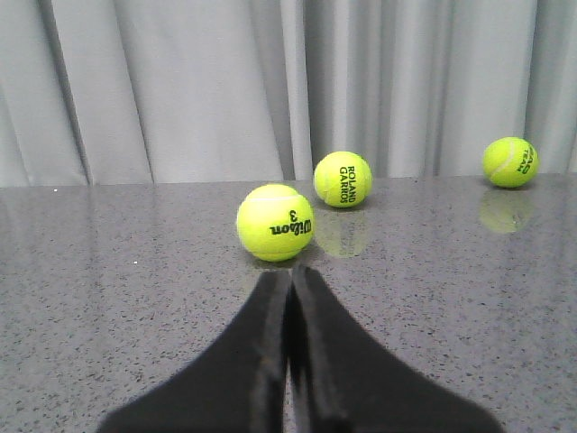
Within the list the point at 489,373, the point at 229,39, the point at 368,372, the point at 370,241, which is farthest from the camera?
the point at 229,39

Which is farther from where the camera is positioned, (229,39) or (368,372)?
(229,39)

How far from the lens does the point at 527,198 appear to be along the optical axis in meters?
0.55

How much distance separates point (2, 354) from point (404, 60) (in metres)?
0.55

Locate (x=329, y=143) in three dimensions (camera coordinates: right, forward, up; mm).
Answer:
(60, 663, 79)

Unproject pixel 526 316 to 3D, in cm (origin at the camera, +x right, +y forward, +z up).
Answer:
(16.0, 30.2, -8.1)

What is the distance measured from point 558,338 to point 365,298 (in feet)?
0.40

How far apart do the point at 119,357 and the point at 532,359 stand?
24.7 centimetres

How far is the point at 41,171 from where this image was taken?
667mm

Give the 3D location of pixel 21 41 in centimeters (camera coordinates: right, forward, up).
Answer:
(-35.9, 59.6, 20.8)

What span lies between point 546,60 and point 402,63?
196 millimetres

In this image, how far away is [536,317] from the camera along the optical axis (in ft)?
0.98

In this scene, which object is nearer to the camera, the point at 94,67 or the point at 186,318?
the point at 186,318

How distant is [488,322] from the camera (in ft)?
0.97

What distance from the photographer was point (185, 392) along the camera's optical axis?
2.46 inches

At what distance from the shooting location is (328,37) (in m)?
0.61

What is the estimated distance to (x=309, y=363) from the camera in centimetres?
8.0

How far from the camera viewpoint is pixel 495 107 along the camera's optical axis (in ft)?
2.06

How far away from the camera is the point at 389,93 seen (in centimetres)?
63.7

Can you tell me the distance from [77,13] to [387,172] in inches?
18.94

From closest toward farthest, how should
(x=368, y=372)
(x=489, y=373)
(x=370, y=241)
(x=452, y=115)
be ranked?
(x=368, y=372), (x=489, y=373), (x=370, y=241), (x=452, y=115)
